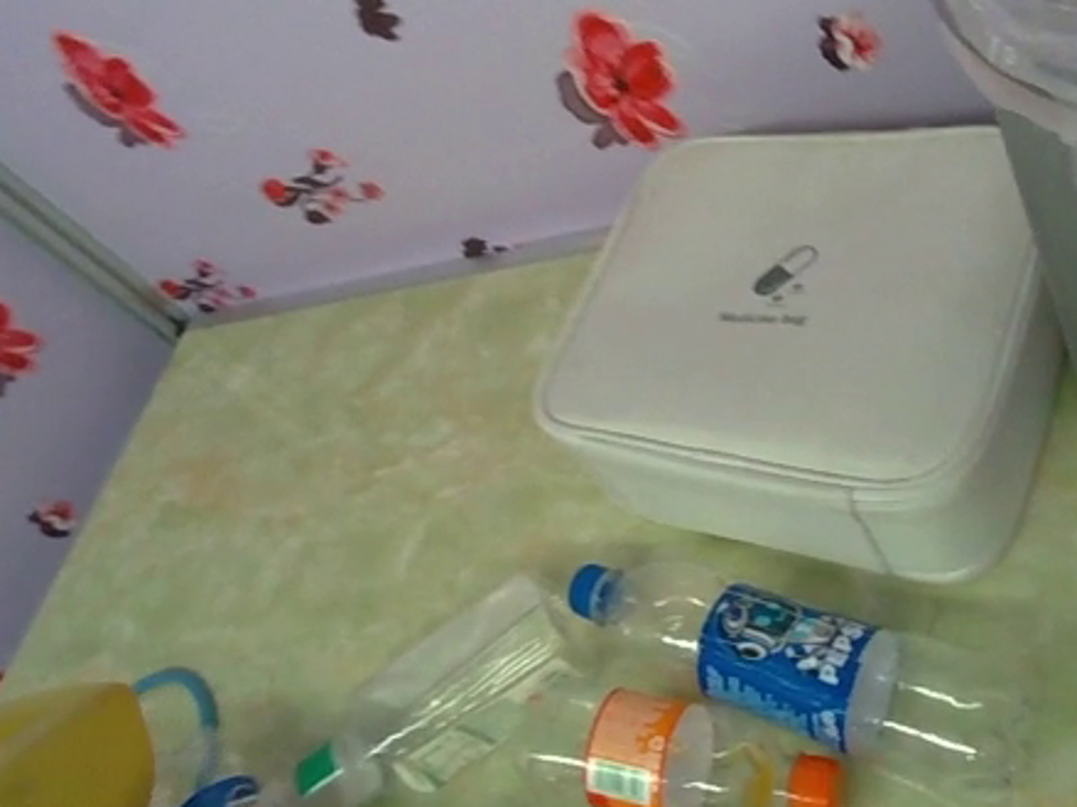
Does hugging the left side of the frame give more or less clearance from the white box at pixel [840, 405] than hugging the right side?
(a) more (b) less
(a) more
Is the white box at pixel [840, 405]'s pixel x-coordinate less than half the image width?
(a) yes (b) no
(b) no
